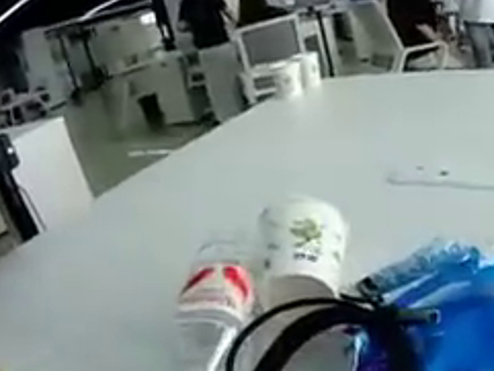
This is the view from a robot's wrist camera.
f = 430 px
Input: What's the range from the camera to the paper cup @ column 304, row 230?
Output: Roughly 30.8 cm.
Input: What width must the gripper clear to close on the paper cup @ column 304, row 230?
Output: Roughly 5.9 cm.
